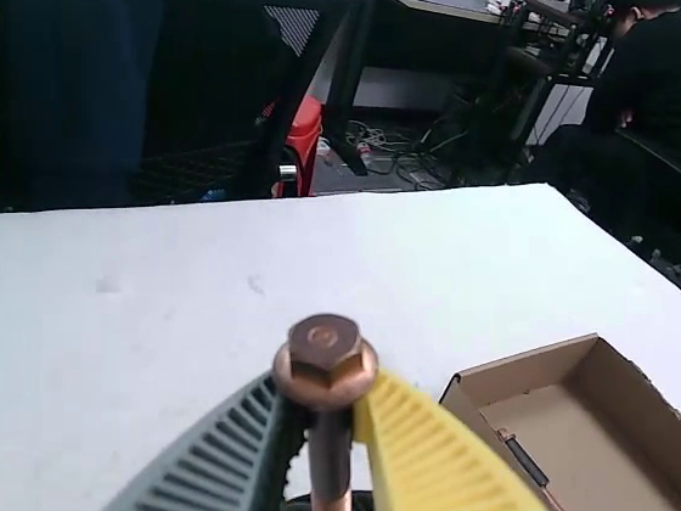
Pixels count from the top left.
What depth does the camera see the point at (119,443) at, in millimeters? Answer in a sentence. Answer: The point at (119,443) is at a depth of 332 mm.
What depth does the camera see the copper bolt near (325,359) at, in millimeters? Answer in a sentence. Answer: The copper bolt near (325,359) is at a depth of 104 mm.
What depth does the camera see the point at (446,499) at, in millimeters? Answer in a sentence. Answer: The point at (446,499) is at a depth of 82 mm.
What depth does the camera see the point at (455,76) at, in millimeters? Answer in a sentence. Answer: The point at (455,76) is at a depth of 2480 mm.
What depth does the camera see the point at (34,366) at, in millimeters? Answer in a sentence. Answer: The point at (34,366) is at a depth of 368 mm.
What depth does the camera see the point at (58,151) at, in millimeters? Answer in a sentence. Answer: The point at (58,151) is at a depth of 564 mm.
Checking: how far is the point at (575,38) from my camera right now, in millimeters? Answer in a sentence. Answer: In camera coordinates, the point at (575,38) has a depth of 1923 mm.
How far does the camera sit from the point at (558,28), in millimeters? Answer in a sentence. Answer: The distance between the lens and the point at (558,28) is 2066 mm.
